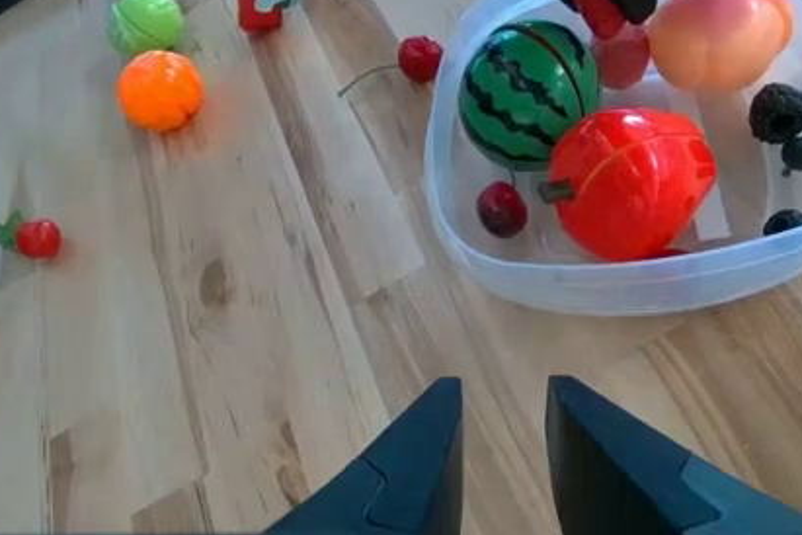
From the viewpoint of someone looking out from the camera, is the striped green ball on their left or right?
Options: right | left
right
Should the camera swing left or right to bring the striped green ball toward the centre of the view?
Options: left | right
right
